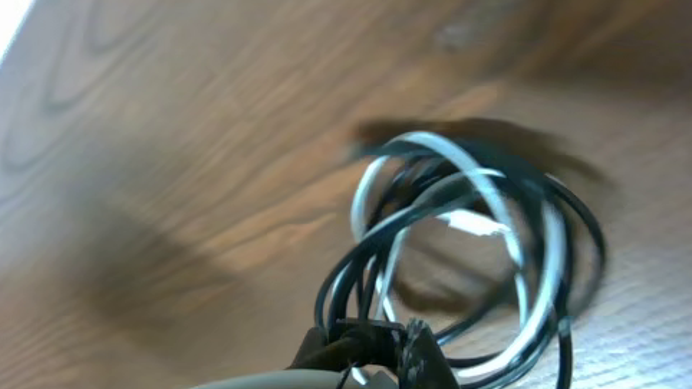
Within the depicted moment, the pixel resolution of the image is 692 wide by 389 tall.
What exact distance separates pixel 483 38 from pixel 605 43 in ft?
0.17

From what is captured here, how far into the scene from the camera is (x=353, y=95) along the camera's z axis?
26.2cm

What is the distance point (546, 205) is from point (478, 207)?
3.1 centimetres

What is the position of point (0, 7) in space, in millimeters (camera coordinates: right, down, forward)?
(-332, -179, 454)

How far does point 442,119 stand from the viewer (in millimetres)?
234

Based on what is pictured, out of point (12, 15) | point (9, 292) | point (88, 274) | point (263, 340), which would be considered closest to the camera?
point (263, 340)

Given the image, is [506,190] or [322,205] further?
[322,205]

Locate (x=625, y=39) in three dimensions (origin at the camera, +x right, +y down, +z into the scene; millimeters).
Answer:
(115, -64, 189)

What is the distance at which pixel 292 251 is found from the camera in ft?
0.95

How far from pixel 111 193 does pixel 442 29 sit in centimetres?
30.9

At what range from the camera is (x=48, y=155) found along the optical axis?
1.497 feet

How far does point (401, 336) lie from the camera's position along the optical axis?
0.284 feet

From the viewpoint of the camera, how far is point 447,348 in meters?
0.24

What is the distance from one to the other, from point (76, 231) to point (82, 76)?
0.14 meters

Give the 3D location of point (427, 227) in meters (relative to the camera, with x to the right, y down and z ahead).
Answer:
(0.042, 0.017, 0.240)

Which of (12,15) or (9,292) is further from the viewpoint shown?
(9,292)

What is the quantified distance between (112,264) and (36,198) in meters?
0.14

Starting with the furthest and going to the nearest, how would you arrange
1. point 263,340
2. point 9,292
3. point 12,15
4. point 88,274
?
point 9,292, point 12,15, point 88,274, point 263,340

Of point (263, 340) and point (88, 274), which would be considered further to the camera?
point (88, 274)

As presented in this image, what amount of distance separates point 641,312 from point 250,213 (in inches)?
8.82

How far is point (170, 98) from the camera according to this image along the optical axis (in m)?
0.35

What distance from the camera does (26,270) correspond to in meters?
0.49

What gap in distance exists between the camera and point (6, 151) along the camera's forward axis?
50.5cm
